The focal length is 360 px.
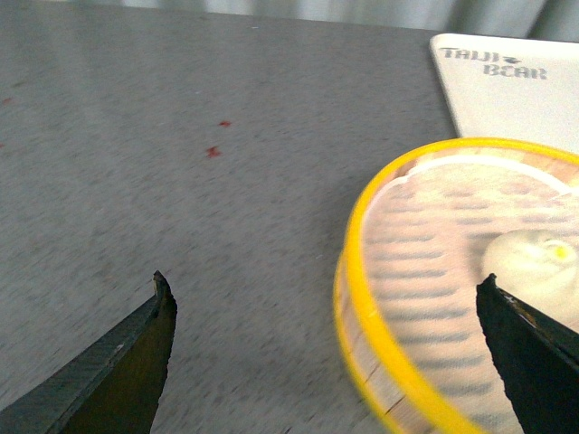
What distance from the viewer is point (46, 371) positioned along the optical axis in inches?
8.30

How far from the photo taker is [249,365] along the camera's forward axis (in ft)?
0.72

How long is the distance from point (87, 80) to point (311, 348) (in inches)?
16.30

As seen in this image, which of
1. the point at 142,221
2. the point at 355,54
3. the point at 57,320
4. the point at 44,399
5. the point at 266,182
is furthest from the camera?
the point at 355,54

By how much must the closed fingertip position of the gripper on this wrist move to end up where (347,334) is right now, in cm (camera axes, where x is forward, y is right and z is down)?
(10.4, 2.5, 4.3)

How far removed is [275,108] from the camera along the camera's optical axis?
406mm

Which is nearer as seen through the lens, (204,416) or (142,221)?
(204,416)

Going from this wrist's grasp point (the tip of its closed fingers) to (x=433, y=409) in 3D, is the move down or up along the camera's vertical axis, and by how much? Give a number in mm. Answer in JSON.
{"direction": "down", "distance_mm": 56}

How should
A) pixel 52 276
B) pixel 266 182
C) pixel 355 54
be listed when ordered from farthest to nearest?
pixel 355 54 > pixel 266 182 > pixel 52 276

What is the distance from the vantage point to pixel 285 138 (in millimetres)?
369

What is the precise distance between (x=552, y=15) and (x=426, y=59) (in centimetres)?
21.8

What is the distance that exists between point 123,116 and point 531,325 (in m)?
0.41

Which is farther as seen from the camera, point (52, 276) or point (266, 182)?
point (266, 182)

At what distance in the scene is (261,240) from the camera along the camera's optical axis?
0.925ft

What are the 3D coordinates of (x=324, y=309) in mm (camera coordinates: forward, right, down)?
(244, 24, 59)

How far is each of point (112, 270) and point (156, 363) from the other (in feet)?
0.64

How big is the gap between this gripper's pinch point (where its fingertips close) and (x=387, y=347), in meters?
0.08

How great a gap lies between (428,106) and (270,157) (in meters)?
0.20

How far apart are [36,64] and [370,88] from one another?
1.379ft

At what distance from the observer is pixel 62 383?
6.4 centimetres

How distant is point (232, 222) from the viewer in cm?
29.3

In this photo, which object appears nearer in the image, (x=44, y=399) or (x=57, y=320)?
(x=44, y=399)

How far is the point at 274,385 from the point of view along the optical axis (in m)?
0.21

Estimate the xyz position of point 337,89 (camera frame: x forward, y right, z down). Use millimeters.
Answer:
(437, 59, -161)

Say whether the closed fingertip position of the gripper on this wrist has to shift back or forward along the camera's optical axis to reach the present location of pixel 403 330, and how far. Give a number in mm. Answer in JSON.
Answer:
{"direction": "forward", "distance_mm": 104}

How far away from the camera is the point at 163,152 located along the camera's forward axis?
34.8 cm

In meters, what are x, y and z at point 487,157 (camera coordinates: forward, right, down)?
(0.273, 0.151, -0.049)
